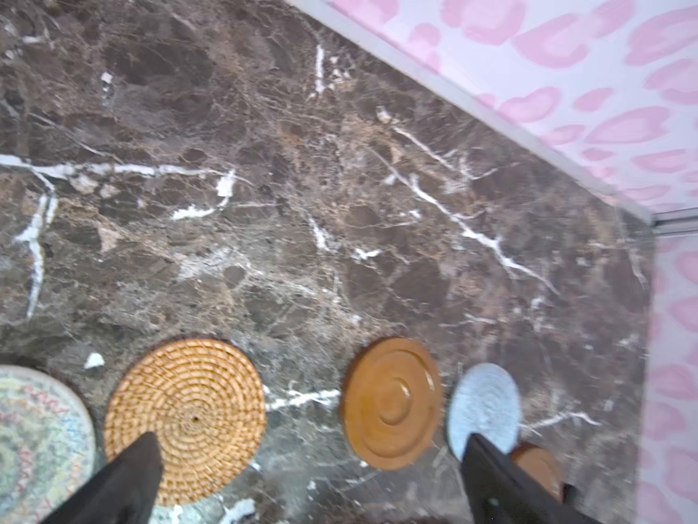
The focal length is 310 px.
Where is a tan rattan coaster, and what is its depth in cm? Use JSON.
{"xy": [189, 394], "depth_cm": 21.6}
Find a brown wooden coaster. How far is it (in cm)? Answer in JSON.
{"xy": [391, 403], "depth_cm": 28.0}
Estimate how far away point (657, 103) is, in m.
0.328
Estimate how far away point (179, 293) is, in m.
0.218
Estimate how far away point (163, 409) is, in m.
0.208
